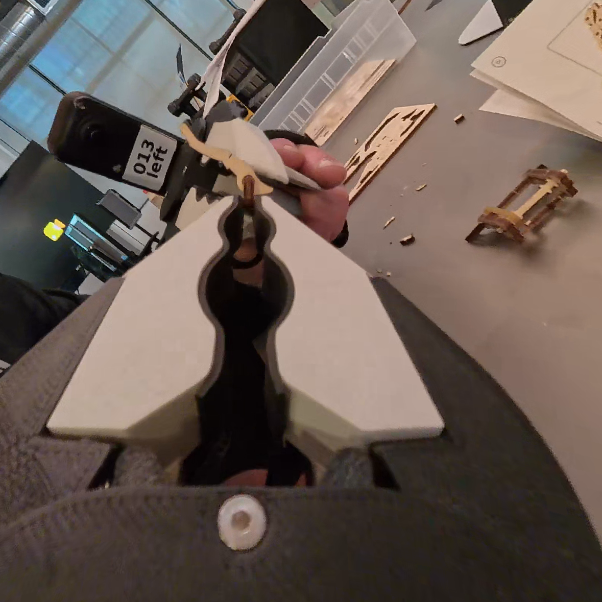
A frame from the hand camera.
[request] Of the two, the worktop at (553, 358) and the point at (371, 446), which one is farther back?
[reply] worktop at (553, 358)
[request] Distance from the point at (200, 455) to the worktop at (553, 358)? Answer in centimeters.
[reply] 28.0
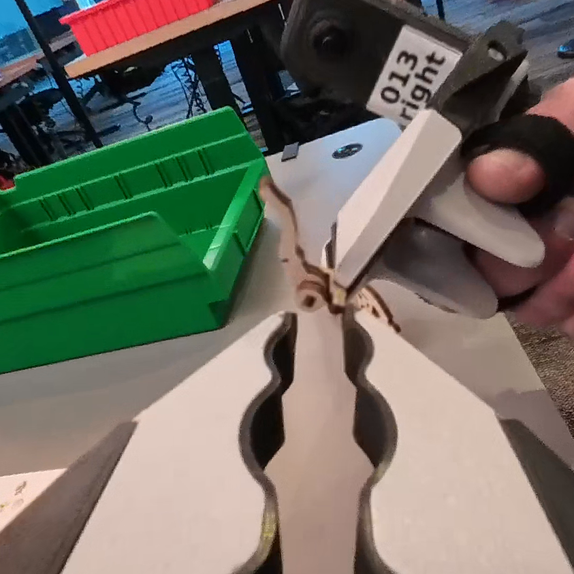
[request] Of the two, the point at (461, 22) and the bin at (63, 253), which one is farther back?
[reply] point at (461, 22)
[request] Distance from the bin at (63, 253) to the point at (110, 399)? Answer in centimeters.
[reply] 10.3
